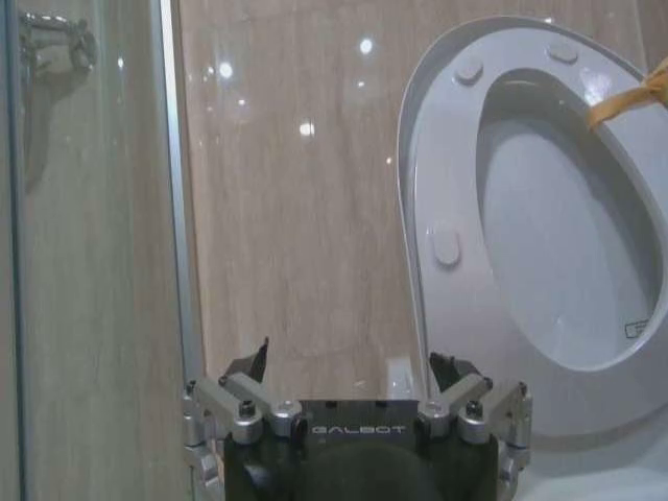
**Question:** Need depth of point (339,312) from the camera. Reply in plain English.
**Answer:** Close to 728 mm.

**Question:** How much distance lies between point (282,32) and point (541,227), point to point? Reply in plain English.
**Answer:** Straight line: 670 mm.

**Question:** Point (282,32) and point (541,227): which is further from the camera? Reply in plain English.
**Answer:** It's point (282,32).

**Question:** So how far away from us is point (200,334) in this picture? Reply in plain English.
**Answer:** Roughly 722 mm.

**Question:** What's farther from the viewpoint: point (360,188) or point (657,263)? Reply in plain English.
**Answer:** That would be point (360,188).

